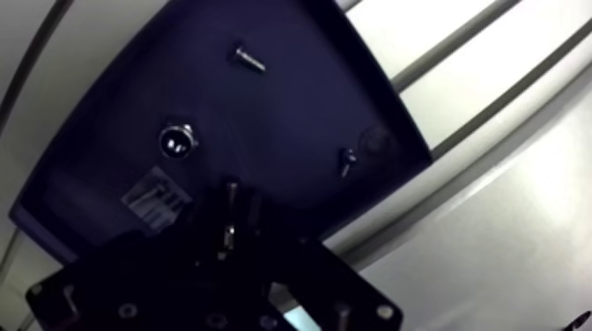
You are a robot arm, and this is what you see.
1. Distance from pixel <352, 136> to pixel <154, 114>? (Unit: cm) Tell me briefly.
Between pixel <154, 114> and pixel <352, 136>, the distance is 9.9 cm.
2. Please report the distance between the lens and pixel <352, 136>. (Unit: cm) Tell me briefly.
The picture puts pixel <352, 136> at a depth of 16.6 cm.
3. How much extra distance from the camera does pixel <529, 296> have compared with pixel <132, 114>? (Unit: cm) Use a full sentence.
The distance from the camera to pixel <529, 296> minus the distance to pixel <132, 114> comes out to 10.0 cm.
4. So how far away from us is pixel <131, 154> in this picture? (Unit: cm) Tell me briefly.
The depth of pixel <131, 154> is 16.4 cm.
5. depth from camera for pixel <493, 236>
(Unit: cm) Tell me briefly.
Pixel <493, 236> is at a depth of 20.6 cm.
6. Estimate the distance that separates pixel <132, 114> and pixel <554, 144>. (Unit: cm) Use a full sentence.
The real-world distance between pixel <132, 114> and pixel <554, 144> is approximately 25.1 cm.
7. is pixel <154, 114> closer than 20 cm to the camera
yes
8. the depth at pixel <554, 144>? (Unit: cm) Tell me briefly.
The range from the camera to pixel <554, 144> is 17.0 cm.
